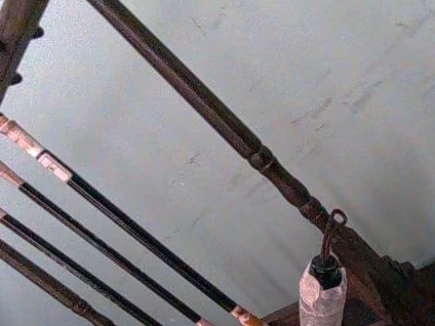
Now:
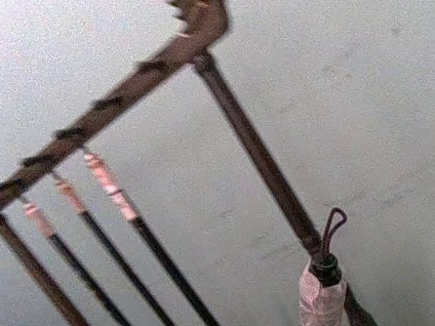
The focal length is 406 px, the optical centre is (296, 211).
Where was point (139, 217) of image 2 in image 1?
[75, 176]
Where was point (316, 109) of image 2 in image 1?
[251, 10]
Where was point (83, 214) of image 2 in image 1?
[23, 187]
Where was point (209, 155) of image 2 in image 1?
[157, 97]
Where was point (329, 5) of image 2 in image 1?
out of view
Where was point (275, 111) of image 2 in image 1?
[208, 25]
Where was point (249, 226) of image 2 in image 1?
[222, 165]
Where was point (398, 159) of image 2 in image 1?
[358, 47]
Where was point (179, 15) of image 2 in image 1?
out of view
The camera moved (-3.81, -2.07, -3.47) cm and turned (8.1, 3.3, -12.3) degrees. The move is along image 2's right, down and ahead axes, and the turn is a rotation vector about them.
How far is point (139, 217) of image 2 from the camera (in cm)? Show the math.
Same point in image 1: (75, 176)
Lens distortion: small
Without the rotation = (75, 176) rotated by (-8.1, -3.3, 12.3) degrees = (53, 183)
Shift in x = 53 − 139 = -86 px
Pixels from centre = 53 − 296 = -243 px
Depth = (focal length × move right − pixels from centre × move ahead) ÷ shift = (406 × (-3.81) − (-243) × (-3.47)) ÷ (-86) = (-1546.86 − 843.21) ÷ (-86) = -2390.07 ÷ (-86) = 27.8 cm
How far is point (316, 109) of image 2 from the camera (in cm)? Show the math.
Same point in image 1: (251, 10)
Lens distortion: small
Without the rotation = (251, 10) rotated by (-8.1, -3.3, 12.3) degrees = (266, 69)
Shift in x = 266 − 316 = -50 px
Pixels from centre = 266 − 296 = -30 px
Depth = (focal length × move right − pixels from centre × move ahead) ÷ shift = (406 × (-3.81) − (-30) × (-3.47)) ÷ (-50) = (-1546.86 − 104.1) ÷ (-50) = -1650.96 ÷ (-50) = 33.0 cm
